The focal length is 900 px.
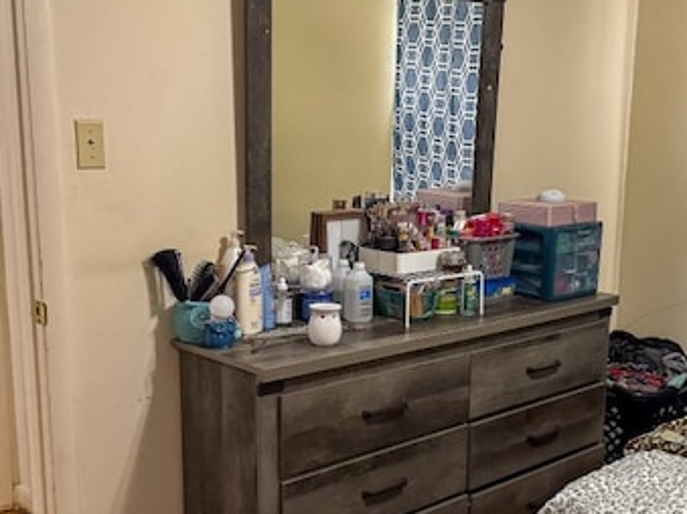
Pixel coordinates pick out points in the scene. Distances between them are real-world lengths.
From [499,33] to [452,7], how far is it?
0.77 feet

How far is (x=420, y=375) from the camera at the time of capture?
2316mm

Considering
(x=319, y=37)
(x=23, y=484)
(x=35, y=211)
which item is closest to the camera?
(x=35, y=211)

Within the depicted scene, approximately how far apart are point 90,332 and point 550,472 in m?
1.45

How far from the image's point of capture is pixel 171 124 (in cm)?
223

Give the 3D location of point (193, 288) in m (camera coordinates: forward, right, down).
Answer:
(2.25, -0.37, 0.08)

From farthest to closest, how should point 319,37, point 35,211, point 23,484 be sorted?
point 23,484 > point 319,37 > point 35,211

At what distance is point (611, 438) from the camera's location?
124 inches

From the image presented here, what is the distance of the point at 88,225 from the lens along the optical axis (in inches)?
84.0

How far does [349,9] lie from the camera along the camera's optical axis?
2500mm

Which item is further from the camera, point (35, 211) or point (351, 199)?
point (351, 199)

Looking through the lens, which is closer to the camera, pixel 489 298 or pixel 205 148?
pixel 205 148

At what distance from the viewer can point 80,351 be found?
2163 millimetres

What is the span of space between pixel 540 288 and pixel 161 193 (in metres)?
1.21

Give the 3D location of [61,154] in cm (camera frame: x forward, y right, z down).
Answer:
(208, -63, -23)

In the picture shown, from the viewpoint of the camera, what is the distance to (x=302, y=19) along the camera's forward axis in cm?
238

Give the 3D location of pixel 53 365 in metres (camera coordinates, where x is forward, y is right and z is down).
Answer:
(2.13, -0.67, 0.25)

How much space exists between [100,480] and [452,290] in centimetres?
106

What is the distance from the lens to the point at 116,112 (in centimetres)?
215

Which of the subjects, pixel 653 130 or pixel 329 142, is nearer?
pixel 329 142

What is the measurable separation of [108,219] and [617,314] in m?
2.19

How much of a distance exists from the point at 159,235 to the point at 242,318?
287mm

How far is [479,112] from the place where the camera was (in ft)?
9.55
